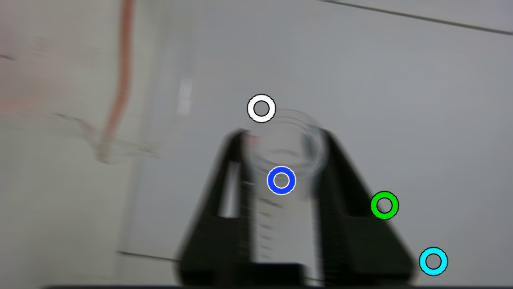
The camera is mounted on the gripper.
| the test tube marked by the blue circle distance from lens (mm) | 136 |
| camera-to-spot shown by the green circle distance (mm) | 369 |
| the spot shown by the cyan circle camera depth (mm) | 368 |
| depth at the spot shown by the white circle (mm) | 369 |
